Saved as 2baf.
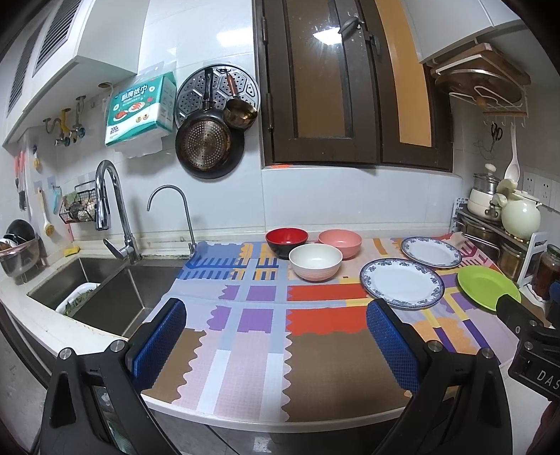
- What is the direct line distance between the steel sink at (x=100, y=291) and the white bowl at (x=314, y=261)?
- 26.2 inches
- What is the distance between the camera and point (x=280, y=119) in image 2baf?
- 25.5 inches
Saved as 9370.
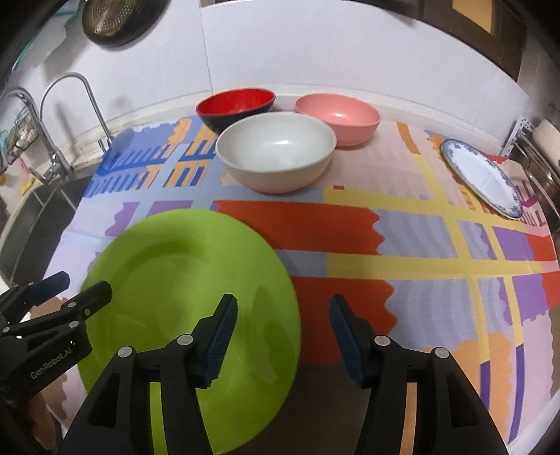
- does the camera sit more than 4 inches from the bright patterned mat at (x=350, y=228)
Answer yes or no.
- yes
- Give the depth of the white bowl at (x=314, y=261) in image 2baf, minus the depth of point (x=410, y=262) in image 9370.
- 14.8 inches
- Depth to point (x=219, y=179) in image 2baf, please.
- 26.2 inches
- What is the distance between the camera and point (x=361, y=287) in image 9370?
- 6.7 inches
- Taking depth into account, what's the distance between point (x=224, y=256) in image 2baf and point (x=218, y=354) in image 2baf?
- 14.7 inches
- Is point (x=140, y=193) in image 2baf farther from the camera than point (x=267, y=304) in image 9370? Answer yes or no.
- yes
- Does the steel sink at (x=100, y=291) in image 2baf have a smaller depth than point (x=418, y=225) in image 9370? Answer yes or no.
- no
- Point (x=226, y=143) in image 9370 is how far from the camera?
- 8.8 inches
